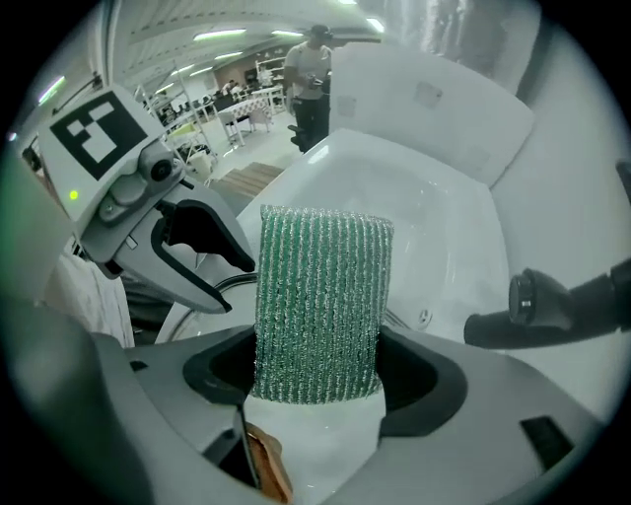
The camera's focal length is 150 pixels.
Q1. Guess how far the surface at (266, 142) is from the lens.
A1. 239 cm

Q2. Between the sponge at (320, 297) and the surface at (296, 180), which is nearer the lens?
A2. the sponge at (320, 297)

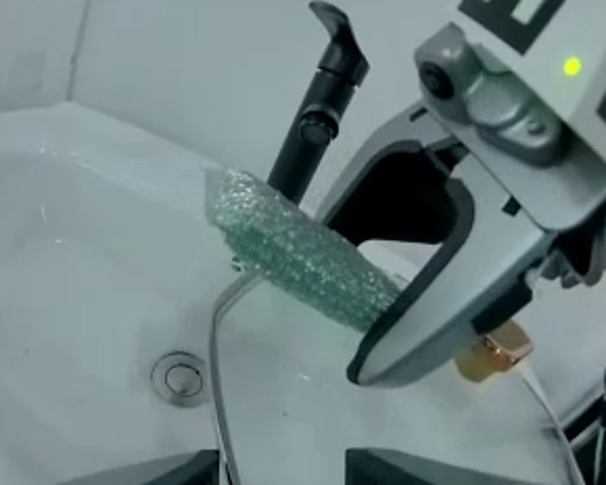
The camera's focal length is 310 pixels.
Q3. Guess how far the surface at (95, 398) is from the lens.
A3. 21 cm

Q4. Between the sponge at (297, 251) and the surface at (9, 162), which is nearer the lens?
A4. the sponge at (297, 251)

